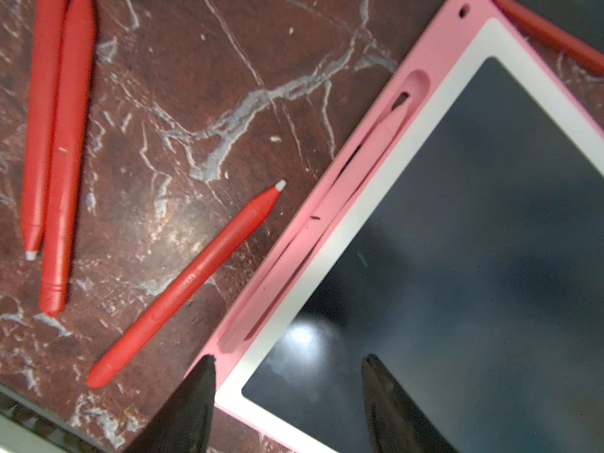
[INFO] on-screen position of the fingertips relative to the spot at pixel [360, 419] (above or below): above
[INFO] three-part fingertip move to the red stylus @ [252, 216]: left 0.015 m, up 0.045 m and forward 0.029 m
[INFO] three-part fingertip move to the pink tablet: right 0.076 m, up 0.027 m and forward 0.032 m
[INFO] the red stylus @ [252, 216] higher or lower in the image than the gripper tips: higher
